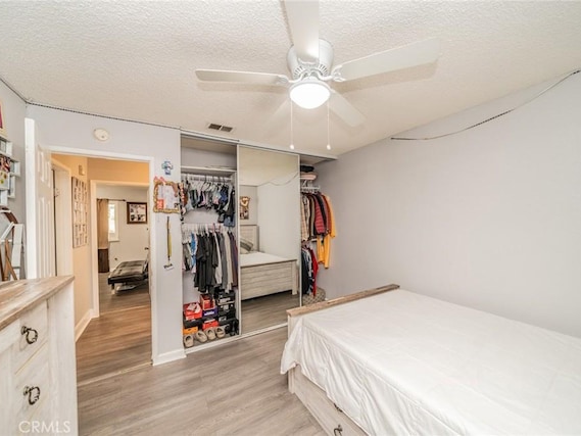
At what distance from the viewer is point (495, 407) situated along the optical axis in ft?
3.27

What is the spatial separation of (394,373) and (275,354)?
5.37 ft

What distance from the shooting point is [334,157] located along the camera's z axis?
3603 mm

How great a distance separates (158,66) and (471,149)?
260cm

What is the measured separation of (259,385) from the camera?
80.2 inches

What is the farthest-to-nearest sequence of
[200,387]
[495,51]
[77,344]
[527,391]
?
[77,344] > [200,387] > [495,51] > [527,391]

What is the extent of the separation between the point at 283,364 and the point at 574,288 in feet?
7.01

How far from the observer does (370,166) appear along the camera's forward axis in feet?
10.2

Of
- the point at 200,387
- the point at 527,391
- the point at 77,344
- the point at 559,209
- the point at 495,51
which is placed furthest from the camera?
the point at 77,344

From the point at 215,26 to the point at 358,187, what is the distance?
2.54m

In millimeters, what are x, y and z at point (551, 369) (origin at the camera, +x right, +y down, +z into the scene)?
(1379, 798, 1262)

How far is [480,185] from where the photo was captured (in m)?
2.10

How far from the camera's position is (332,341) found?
153 cm

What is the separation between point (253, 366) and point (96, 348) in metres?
1.84

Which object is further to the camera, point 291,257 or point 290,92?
point 291,257

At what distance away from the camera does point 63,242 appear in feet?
9.06

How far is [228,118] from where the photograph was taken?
88.8 inches

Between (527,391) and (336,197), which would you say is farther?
(336,197)

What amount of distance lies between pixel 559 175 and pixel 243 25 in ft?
7.59

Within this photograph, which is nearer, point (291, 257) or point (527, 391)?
point (527, 391)

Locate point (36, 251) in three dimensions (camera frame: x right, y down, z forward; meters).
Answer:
(-1.50, 0.20, 1.34)

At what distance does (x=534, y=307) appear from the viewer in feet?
5.96

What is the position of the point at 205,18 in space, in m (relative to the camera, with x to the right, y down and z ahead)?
(-0.41, -0.96, 1.12)
